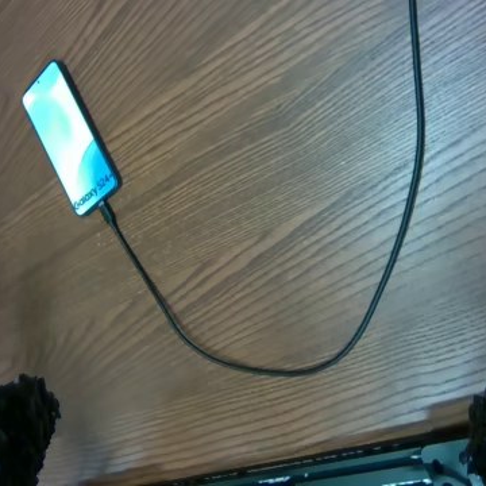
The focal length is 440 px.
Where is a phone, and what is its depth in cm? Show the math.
Location: (58, 114)
Edge pixels: (39, 76), (100, 201)
Apparent size = √((100 − 39)² + (201 − 76)²) = 139 px
Real size ≈ 15.7 cm
Distance = focal length × real size ÷ apparent size = 440 × 15.7 ÷ 139 = 49.7 cm
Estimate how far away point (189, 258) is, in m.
0.43
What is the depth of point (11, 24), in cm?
49.6
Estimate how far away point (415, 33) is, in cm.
31.2
